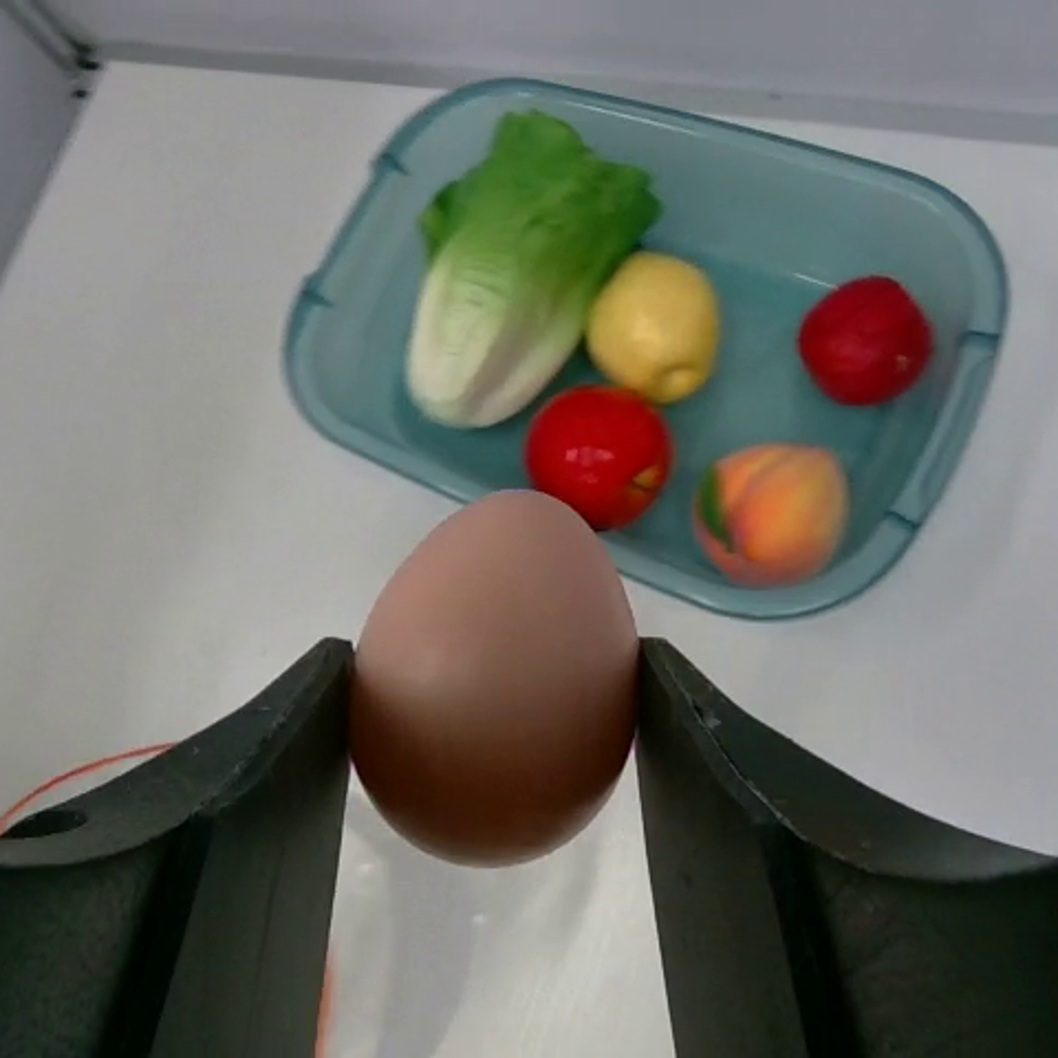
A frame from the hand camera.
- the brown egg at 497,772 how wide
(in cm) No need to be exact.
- 4cm
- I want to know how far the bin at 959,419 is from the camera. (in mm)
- 405mm
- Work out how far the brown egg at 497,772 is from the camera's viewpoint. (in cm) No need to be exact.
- 12cm
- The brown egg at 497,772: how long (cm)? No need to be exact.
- 6cm
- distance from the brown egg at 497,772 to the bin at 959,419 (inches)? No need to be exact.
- 14in
